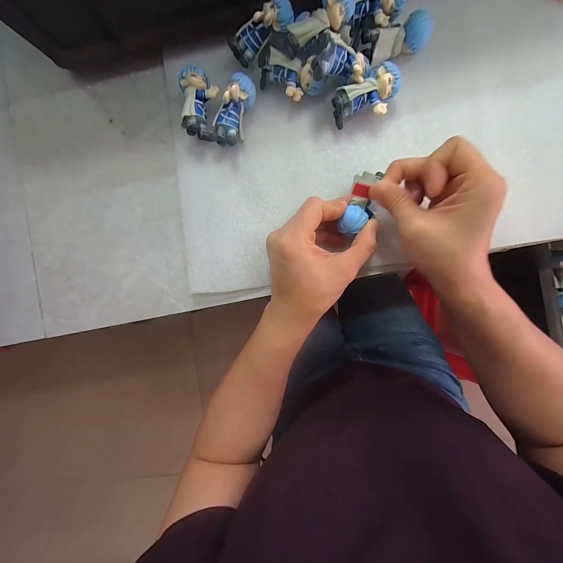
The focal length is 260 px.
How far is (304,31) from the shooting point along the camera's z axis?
0.690 feet

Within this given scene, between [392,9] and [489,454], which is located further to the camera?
[392,9]

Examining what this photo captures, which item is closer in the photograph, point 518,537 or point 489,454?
point 518,537

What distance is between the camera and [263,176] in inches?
10.02

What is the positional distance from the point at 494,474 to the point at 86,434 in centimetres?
199.1

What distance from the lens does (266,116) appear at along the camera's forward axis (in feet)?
0.845

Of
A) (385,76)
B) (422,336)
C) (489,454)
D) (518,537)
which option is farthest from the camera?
(422,336)

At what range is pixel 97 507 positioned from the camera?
4.863 feet

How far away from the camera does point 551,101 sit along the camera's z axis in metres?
0.233

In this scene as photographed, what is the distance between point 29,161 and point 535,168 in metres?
0.515

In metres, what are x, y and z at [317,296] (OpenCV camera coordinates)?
(0.028, 0.011, 0.201)

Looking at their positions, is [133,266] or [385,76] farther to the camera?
[133,266]

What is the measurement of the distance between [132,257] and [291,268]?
176 mm

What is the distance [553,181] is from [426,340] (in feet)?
0.874

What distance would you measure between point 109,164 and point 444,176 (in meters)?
0.313

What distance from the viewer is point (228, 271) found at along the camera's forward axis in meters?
0.252

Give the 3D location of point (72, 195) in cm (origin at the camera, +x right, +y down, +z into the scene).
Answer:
(-22.2, -9.2, 27.4)

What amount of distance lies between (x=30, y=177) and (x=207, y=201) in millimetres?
203

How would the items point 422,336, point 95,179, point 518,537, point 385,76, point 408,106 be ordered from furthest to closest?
point 422,336 > point 95,179 > point 408,106 > point 385,76 > point 518,537

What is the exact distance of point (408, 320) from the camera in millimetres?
437

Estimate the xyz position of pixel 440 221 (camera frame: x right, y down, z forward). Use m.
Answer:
(0.108, -0.041, 0.175)

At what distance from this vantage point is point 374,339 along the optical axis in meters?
0.434

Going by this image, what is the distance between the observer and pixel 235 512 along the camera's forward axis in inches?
8.06
